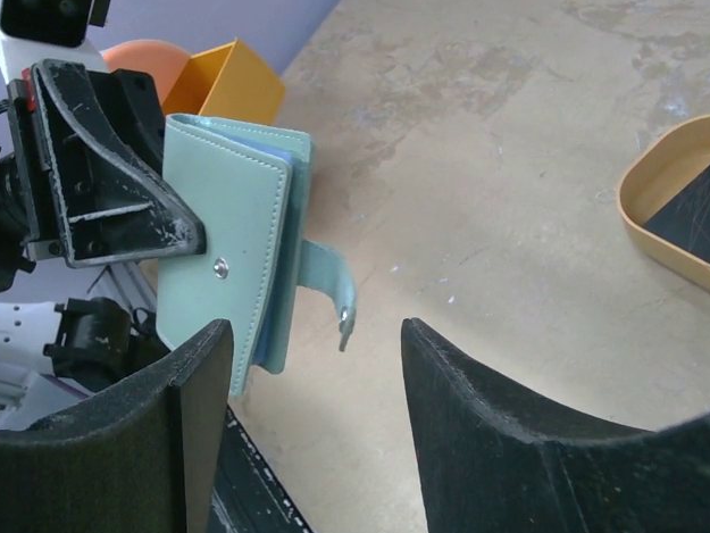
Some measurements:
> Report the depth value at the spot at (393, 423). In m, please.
0.420 m
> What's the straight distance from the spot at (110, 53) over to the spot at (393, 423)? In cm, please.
45.4 cm
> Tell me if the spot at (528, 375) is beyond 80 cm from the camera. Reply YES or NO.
NO
